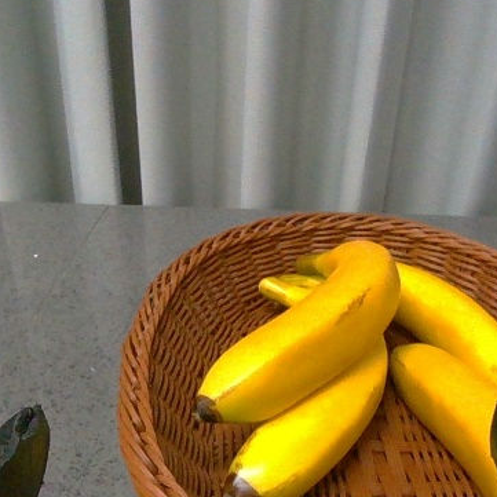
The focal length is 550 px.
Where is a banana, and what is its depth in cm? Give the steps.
Pixel: (288, 453)
Opposite edges: (292, 406), (335, 463)
Span in pixels = √((335 − 292)² + (463 − 406)²) = 71 px
Real span ≈ 3.4 cm
Distance from the camera = focal length × real span ÷ span in pixels = 550 × 3.4 ÷ 71 = 26.3 cm
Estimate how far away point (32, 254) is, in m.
0.523
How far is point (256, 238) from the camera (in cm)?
40.5
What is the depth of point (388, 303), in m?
0.301
